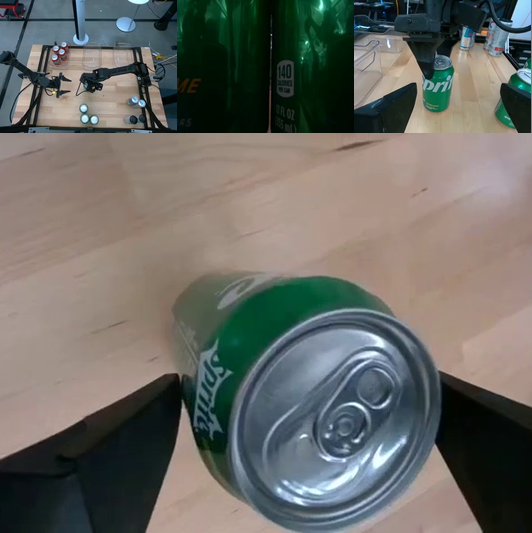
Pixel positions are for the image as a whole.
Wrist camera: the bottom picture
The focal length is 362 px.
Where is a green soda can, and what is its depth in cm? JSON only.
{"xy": [289, 400], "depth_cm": 8.9}
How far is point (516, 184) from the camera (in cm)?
26.7
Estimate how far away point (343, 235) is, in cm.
22.5
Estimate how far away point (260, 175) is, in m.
0.202
